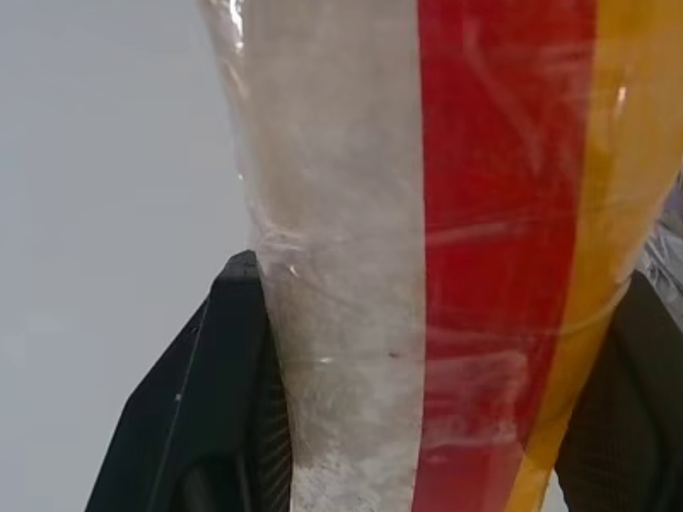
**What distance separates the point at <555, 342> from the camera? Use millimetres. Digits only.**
66

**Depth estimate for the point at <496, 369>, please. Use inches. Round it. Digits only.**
3

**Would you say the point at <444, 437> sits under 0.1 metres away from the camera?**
yes

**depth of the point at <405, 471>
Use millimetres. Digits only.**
78

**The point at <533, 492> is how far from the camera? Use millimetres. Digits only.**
81

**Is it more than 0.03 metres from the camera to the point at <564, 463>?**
yes

